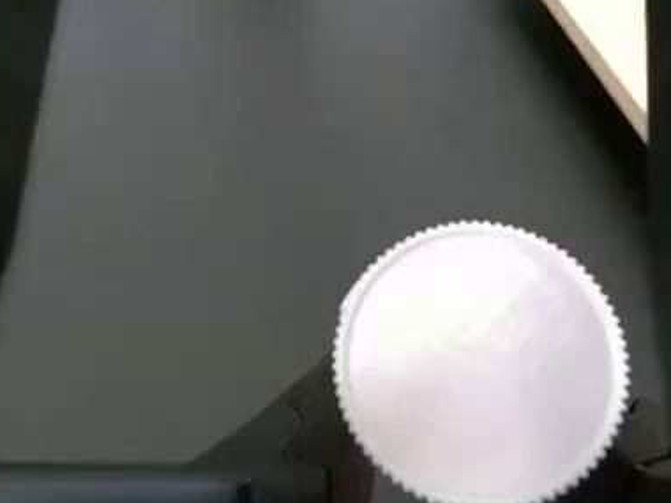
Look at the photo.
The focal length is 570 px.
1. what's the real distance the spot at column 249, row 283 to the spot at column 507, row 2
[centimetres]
26.3 cm
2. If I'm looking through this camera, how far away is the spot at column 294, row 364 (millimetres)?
247 mm
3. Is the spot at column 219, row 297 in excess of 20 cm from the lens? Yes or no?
Yes
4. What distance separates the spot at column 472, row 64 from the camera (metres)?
0.344 m
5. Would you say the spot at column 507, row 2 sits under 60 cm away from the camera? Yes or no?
Yes
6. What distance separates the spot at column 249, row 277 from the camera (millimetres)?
273 mm
